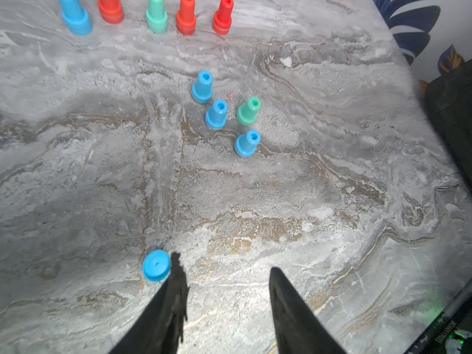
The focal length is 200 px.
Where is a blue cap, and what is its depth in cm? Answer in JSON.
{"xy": [158, 260], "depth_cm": 18.7}
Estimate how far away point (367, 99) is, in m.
0.329
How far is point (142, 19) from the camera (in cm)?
25.0
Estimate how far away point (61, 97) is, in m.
0.204
